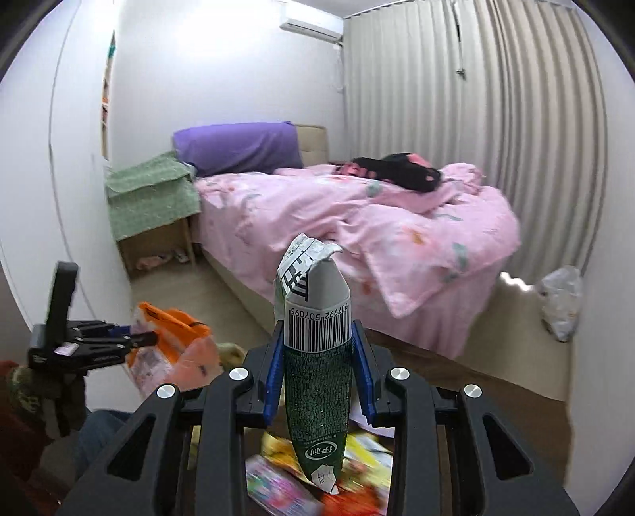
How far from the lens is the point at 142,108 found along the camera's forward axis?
130.2 cm

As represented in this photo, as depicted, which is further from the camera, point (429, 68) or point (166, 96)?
point (429, 68)

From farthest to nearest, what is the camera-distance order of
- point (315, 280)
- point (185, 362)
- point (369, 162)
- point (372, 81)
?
point (372, 81) → point (369, 162) → point (185, 362) → point (315, 280)

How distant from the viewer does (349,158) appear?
8.820ft

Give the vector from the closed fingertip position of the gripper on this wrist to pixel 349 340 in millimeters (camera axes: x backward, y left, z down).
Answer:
(20, -13, -3)

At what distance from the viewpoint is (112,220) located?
1190 millimetres

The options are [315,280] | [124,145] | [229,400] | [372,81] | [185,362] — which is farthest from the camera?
[372,81]

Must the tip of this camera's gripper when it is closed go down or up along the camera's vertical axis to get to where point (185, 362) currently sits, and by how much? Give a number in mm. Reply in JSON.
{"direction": "down", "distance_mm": 60}

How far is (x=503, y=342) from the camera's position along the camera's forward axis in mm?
1050

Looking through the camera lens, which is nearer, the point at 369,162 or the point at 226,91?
the point at 369,162

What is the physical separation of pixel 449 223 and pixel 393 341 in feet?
1.00

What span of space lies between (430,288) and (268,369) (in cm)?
39.6

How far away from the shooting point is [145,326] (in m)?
0.25

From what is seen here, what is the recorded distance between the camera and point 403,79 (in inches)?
70.26

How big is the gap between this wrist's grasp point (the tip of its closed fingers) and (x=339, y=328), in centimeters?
2.6

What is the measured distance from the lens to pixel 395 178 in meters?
0.73

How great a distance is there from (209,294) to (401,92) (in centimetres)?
245.2

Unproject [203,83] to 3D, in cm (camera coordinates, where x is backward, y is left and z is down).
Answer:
(-153.5, 100.7, -161.4)

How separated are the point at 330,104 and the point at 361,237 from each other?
2.54 metres

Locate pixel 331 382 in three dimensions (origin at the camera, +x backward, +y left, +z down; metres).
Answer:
(-0.109, -0.007, 0.056)

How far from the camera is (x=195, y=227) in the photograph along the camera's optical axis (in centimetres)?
167.7

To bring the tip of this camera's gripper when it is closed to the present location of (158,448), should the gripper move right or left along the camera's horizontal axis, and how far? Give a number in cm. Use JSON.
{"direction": "left", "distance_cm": 4.4}

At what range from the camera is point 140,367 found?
232 mm

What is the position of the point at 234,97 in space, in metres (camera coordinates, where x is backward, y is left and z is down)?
(-1.756, 0.765, -1.546)

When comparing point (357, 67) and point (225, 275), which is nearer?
point (225, 275)

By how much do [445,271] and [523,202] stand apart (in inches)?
67.99

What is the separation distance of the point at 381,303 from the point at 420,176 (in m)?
0.48
